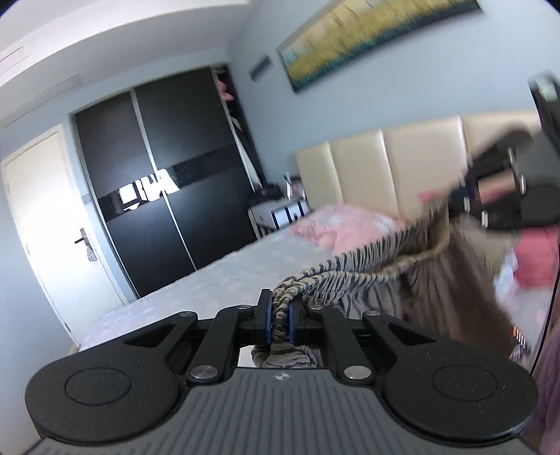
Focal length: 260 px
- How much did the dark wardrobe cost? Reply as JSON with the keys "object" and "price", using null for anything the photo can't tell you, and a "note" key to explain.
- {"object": "dark wardrobe", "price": null, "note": "The price can't be told from the photo."}
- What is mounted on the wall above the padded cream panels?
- A wide, colourful picture hangs on the wall above them.
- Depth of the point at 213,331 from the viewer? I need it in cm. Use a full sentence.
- In camera coordinates, the point at 213,331 has a depth of 8.0 cm.
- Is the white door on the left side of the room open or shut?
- It looks shut.
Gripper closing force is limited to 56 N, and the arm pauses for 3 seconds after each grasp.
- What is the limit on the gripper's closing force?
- 56 N
